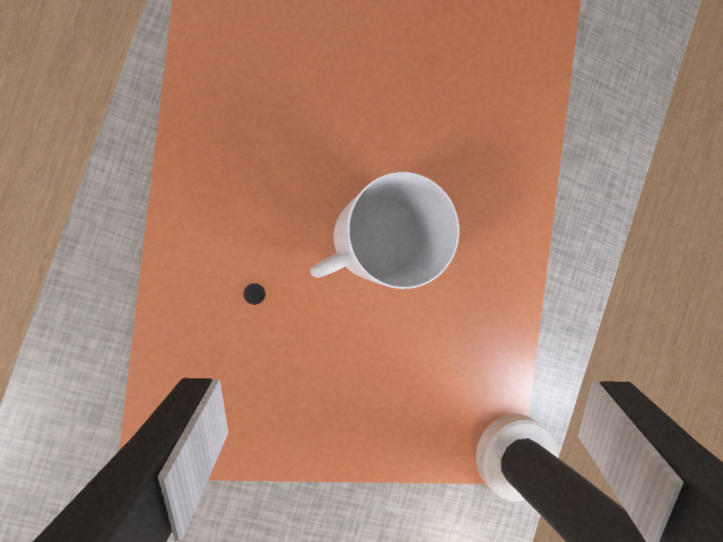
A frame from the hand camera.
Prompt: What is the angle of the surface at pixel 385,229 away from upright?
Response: about 90 degrees

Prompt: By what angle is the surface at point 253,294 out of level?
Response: about 0 degrees

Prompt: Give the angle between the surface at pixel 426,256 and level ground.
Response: about 89 degrees

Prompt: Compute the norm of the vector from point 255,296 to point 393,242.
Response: about 14.9 centimeters

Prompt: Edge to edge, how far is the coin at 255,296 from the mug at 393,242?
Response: about 5.9 centimeters

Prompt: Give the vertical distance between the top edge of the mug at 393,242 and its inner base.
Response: about 9.6 centimeters

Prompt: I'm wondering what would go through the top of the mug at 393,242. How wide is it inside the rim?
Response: about 8.9 centimeters

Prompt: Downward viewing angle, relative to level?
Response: about 79 degrees

